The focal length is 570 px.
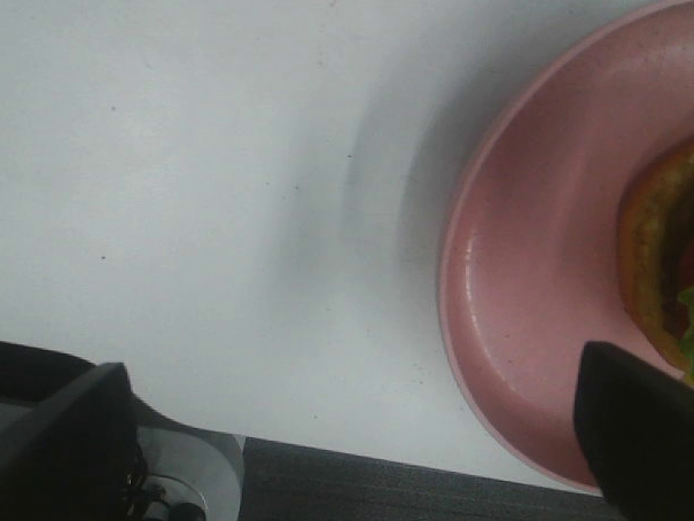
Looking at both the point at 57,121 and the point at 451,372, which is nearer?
the point at 57,121

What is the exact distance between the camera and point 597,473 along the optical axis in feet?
0.36

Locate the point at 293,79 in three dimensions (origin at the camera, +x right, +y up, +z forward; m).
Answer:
(-0.021, 0.069, 0.217)

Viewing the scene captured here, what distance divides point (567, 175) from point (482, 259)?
0.05 metres

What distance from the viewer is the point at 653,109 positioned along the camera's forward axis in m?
0.23

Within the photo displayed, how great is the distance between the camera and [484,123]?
22.8 centimetres

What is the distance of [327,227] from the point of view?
23.2cm

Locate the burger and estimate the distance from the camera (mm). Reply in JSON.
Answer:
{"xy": [665, 259], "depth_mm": 234}

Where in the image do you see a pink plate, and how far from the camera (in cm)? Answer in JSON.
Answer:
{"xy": [529, 301], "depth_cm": 24.7}

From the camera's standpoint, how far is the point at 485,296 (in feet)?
0.80

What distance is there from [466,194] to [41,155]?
16.2cm

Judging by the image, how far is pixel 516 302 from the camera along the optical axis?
9.71 inches

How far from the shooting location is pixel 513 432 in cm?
24.9

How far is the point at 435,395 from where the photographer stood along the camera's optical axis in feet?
0.83

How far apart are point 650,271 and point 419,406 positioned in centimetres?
11.1

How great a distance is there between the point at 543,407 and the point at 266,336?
12.7 centimetres

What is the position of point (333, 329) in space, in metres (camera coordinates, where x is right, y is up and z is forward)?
(-0.006, -0.029, 0.243)
